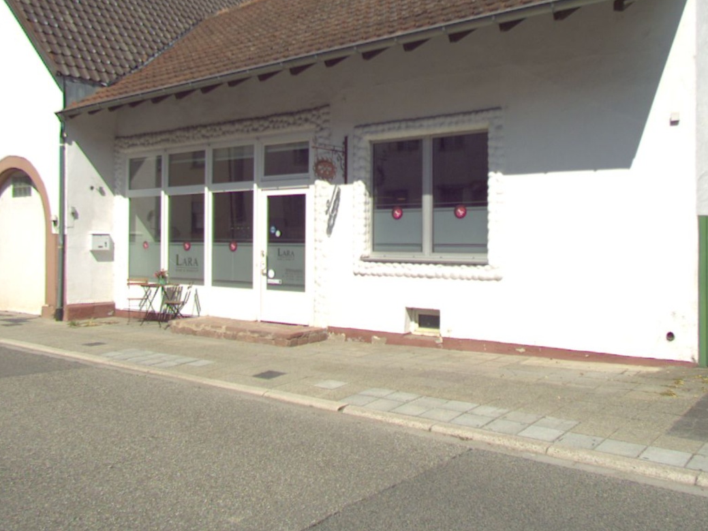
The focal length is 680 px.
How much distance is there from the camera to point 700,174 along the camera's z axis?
7257mm

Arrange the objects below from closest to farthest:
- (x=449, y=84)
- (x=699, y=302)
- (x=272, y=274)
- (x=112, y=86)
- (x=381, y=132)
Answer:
(x=699, y=302) < (x=449, y=84) < (x=381, y=132) < (x=272, y=274) < (x=112, y=86)

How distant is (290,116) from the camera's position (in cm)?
1064

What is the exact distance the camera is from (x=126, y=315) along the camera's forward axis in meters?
13.3

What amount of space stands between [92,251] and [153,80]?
11.8 ft

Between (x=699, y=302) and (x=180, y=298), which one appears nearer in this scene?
(x=699, y=302)

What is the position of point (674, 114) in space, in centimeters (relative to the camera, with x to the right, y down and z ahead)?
(350, -161, 735)

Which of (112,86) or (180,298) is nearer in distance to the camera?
(180,298)

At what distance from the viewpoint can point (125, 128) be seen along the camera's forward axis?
13.3 meters

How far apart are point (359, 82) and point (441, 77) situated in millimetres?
1376

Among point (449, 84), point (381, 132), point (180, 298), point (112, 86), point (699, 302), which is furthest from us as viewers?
point (112, 86)

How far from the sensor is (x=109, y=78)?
13.4 m

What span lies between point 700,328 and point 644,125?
2225 millimetres

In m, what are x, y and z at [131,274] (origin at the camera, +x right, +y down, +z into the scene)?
(-4.39, 0.16, 13.42)

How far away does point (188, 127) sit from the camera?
12.2m

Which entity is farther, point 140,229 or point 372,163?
point 140,229

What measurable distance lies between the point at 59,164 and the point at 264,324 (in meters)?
5.33

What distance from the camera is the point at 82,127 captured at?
42.7ft

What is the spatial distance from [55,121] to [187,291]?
14.0ft

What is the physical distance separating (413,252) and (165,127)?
18.9ft

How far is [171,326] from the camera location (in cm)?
1132

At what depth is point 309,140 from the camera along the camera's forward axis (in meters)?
10.5

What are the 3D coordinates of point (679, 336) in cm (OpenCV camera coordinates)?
(351, 74, 740)
